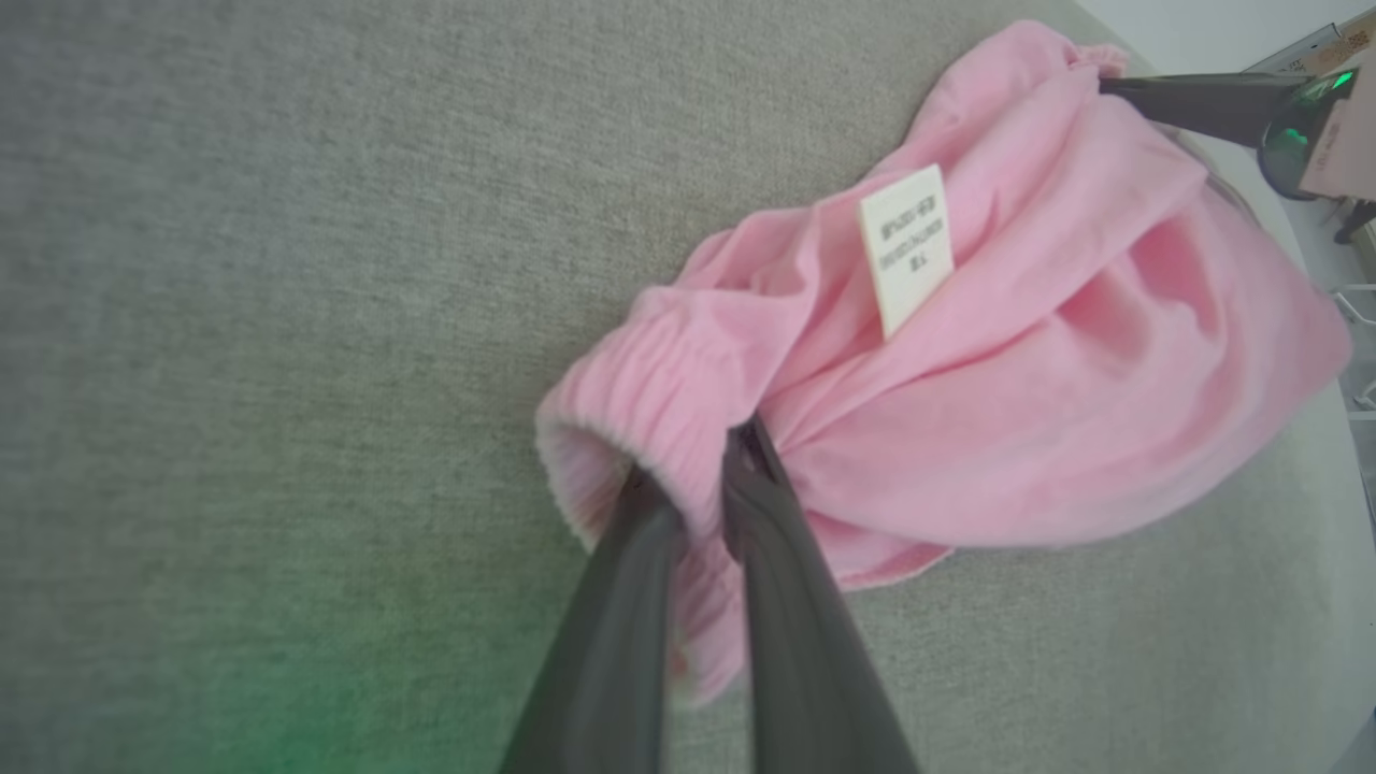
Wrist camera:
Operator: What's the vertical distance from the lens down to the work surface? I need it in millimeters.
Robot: Approximately 97 mm
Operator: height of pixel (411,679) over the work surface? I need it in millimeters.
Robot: Approximately 0 mm
